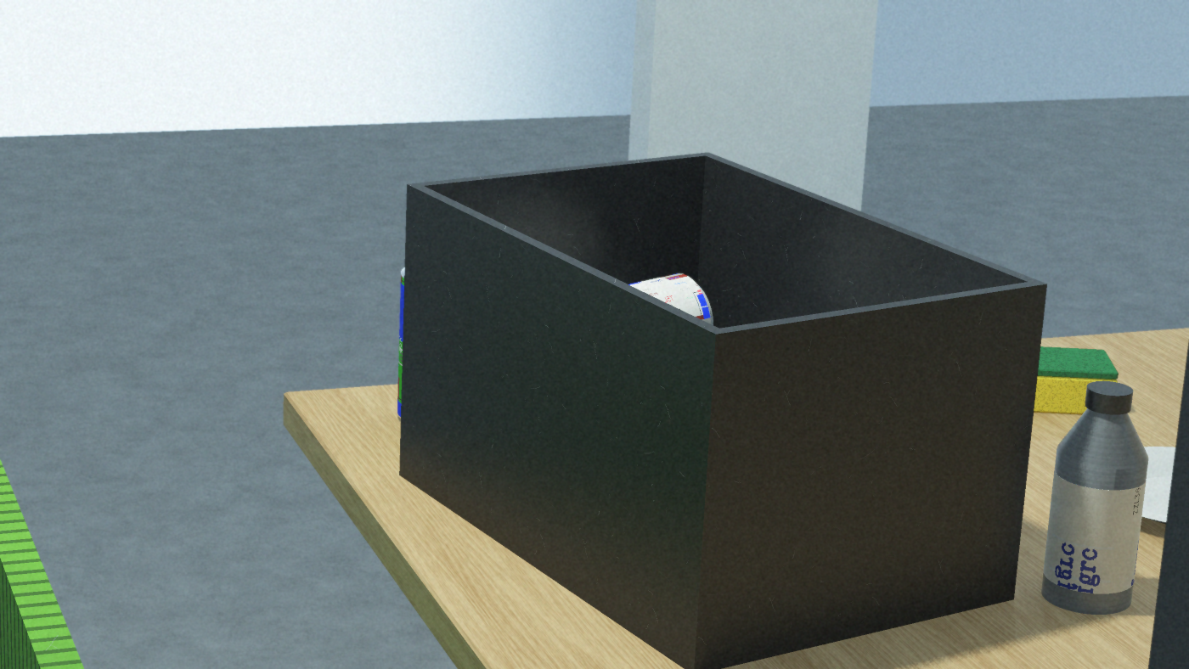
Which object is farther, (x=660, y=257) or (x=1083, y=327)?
(x=1083, y=327)

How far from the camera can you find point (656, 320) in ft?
5.086

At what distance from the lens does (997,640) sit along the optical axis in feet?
5.369

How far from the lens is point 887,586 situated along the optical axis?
1634 millimetres

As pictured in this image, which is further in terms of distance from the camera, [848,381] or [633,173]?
[633,173]

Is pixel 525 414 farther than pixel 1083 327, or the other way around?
pixel 1083 327

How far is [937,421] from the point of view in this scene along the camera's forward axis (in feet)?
5.303

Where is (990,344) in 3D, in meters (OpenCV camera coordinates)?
(0.252, 0.006, 1.623)

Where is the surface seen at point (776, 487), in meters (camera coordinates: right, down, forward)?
(0.111, 0.094, 1.558)

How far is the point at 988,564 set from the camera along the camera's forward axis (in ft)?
5.507

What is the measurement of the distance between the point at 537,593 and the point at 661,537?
13.2 centimetres

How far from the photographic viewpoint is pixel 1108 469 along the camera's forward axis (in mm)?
1653

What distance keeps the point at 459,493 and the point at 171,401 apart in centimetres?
273.9

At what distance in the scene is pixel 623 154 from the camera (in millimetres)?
6379

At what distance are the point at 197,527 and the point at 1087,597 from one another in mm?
2423

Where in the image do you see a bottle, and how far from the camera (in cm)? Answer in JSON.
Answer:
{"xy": [1096, 507], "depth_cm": 166.1}

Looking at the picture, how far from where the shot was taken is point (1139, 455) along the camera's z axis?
1.663 m

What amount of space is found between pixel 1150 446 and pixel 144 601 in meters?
1.980
